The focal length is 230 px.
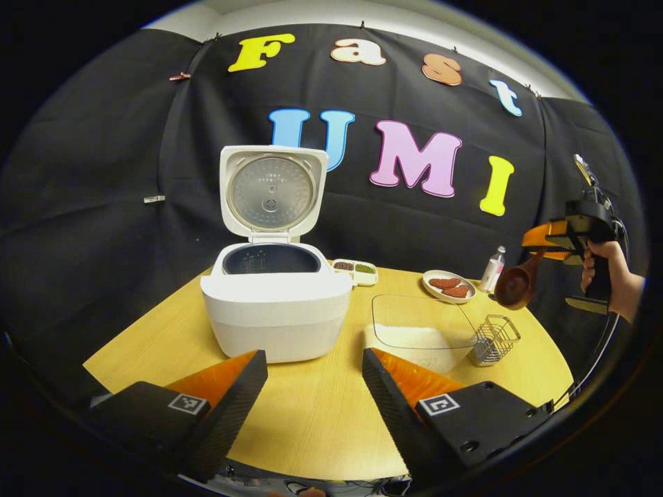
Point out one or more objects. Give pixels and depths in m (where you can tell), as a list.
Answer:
- white rice cooker (276, 307): 0.266 m
- wooden spoon (514, 286)
- wooden table (311, 415): 0.244 m
- wire chopstick holder (493, 337)

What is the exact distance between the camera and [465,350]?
0.920 feet

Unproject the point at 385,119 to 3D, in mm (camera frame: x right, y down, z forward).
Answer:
(214, -551, 681)

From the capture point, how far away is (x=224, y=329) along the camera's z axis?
27.0 cm

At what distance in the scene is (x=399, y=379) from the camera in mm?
99

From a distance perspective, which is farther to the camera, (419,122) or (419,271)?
(419,271)

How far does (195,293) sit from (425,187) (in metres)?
0.869

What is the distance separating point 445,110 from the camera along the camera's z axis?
2.028 ft

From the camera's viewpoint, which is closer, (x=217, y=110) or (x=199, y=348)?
(x=199, y=348)

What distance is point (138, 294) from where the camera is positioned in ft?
2.182

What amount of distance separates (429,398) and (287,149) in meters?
0.493

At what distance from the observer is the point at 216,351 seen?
336 mm

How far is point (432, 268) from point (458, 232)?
204mm

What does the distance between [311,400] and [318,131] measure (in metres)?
0.896

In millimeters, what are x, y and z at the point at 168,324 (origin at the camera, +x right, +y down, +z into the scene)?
(-357, 193, 365)

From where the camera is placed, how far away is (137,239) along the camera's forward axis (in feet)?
2.117

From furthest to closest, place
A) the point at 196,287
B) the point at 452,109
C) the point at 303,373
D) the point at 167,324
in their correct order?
1. the point at 452,109
2. the point at 196,287
3. the point at 167,324
4. the point at 303,373

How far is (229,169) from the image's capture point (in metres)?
0.410
